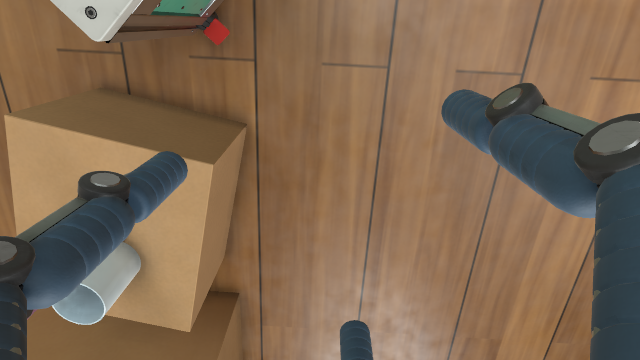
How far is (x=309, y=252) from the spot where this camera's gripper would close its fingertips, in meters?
0.67

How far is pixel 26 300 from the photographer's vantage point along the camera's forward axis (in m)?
0.08

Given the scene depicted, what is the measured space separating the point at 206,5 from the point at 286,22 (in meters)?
0.15

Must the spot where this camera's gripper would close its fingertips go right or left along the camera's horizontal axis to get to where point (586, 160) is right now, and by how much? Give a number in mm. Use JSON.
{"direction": "right", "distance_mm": 46}

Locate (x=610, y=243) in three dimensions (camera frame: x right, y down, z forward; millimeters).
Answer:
(44, 10, 55)

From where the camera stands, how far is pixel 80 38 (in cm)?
64.7

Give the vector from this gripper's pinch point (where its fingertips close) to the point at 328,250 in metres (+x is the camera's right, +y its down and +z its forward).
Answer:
(0.016, 0.142, 0.644)

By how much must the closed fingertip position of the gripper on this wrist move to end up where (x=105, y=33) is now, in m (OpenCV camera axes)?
(-0.205, -0.153, 0.175)

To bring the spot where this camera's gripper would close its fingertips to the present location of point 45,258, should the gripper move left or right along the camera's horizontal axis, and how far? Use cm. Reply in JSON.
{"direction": "left", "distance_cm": 6.8}

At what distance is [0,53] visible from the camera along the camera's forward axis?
66.1 cm

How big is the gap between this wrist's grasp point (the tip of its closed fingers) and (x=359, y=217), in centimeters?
61.7

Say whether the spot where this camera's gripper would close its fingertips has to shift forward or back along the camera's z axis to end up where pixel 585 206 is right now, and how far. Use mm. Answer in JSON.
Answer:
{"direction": "back", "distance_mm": 95}

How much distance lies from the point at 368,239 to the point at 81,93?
61.2 centimetres

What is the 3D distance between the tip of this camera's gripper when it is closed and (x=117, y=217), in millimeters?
86

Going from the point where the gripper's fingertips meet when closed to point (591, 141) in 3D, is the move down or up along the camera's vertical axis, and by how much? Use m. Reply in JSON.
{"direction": "up", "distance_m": 0.022}

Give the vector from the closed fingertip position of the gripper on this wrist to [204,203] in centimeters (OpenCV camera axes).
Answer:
(-17.0, 1.9, 35.6)

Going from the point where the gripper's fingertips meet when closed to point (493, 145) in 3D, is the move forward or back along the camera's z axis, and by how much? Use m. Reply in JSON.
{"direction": "back", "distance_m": 0.066}

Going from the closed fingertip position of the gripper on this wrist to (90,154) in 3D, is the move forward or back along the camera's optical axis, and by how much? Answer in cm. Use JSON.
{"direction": "forward", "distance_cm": 33.1}

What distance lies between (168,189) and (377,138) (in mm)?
596

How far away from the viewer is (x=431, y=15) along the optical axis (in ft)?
2.02
